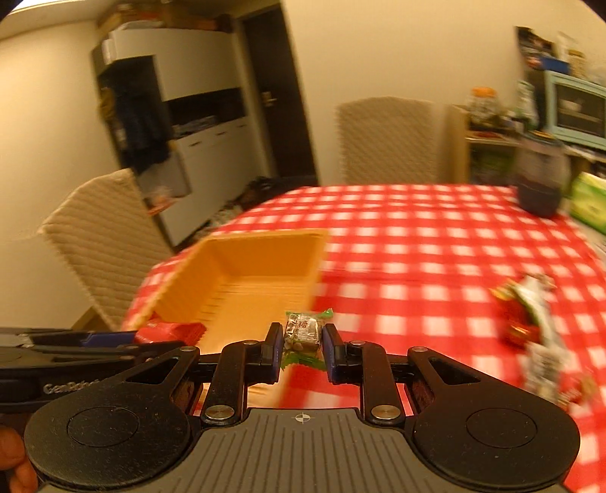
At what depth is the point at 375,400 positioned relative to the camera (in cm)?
6.2

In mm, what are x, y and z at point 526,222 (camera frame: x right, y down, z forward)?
(441, -78, 425)

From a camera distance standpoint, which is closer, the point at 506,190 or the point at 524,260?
the point at 524,260

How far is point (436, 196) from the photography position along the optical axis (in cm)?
57.8

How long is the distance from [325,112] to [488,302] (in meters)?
1.352

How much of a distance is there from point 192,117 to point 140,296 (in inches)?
97.14

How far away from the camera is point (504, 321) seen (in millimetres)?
271

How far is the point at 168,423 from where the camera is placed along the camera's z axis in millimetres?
49

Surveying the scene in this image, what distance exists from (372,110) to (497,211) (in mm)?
825

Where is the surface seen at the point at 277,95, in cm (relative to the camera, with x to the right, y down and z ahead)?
(-28.9, -192.5, 287.9)

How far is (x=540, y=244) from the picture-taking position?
36.2 centimetres

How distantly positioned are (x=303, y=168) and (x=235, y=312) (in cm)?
316.2

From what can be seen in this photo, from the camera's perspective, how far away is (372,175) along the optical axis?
1.217 m

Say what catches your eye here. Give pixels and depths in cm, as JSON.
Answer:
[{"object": "green-wrapped candy", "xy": [302, 329], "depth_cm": 13.6}]

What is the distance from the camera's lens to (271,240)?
0.415 m

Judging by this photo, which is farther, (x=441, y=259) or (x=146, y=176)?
(x=146, y=176)

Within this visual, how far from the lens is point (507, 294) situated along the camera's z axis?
0.927 ft

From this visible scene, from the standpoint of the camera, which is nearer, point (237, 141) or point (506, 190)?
point (506, 190)
